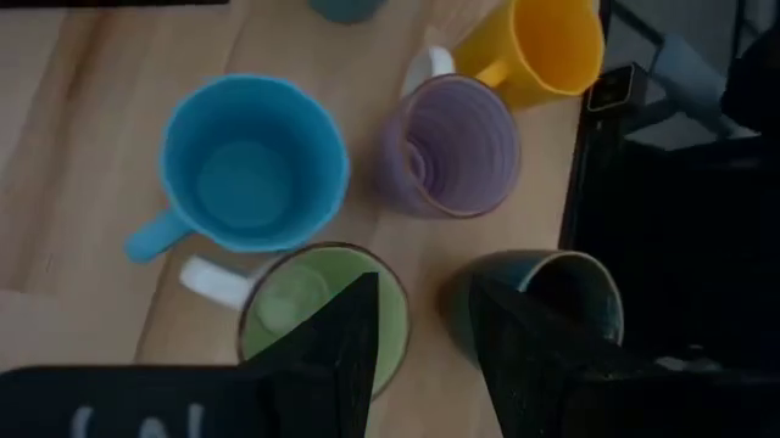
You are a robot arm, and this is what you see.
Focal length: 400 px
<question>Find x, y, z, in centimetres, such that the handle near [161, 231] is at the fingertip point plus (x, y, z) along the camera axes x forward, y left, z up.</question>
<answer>(6.8, 11.5, 1.5)</answer>
